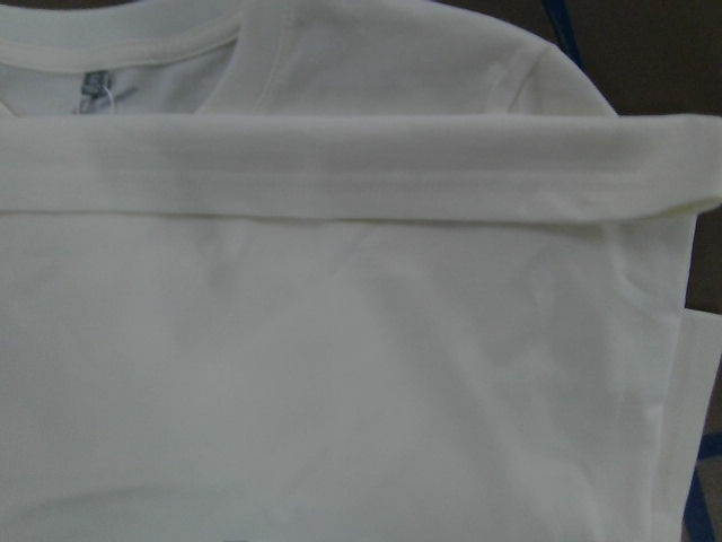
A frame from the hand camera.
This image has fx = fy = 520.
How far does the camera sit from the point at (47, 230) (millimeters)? around 214mm
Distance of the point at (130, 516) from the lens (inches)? around 8.6in
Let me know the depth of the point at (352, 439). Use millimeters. around 212mm
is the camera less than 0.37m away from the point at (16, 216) yes
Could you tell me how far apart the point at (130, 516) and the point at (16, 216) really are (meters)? around 0.134m
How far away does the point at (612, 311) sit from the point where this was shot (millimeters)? around 207mm
